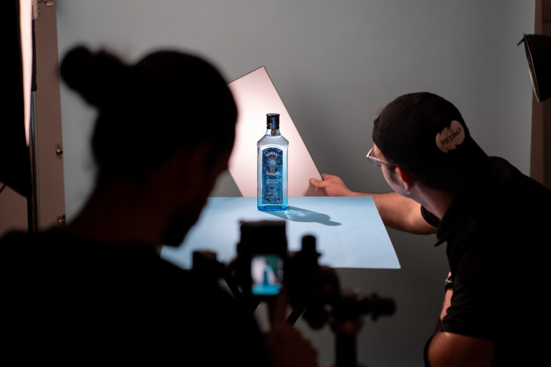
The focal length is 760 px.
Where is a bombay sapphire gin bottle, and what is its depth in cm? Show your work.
Location: (272, 167)
Opposite edges: (272, 209), (273, 113)
Apparent size = √((273 - 272)² + (209 - 113)²) = 96 px
Actual size ≈ 26.2 cm
Depth = focal length × actual size / apparent size = 760 × 26.2 / 96 = 207.4 cm
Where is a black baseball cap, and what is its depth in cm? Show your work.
Location: (431, 142)
Opposite edges: (383, 109), (482, 179)
Apparent size = √((482 - 383)² + (179 - 109)²) = 121 px
Actual size ≈ 27.6 cm
Depth = focal length × actual size / apparent size = 760 × 27.6 / 121 = 173.4 cm
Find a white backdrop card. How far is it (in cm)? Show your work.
Location: (254, 128)
Opposite edges: (242, 76), (291, 195)
Apparent size = √((291 - 242)² + (195 - 76)²) = 129 px
Actual size ≈ 40.9 cm
Depth = focal length × actual size / apparent size = 760 × 40.9 / 129 = 241.0 cm
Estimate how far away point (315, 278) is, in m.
1.25
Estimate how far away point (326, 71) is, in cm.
242.6
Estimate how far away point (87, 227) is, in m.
1.24
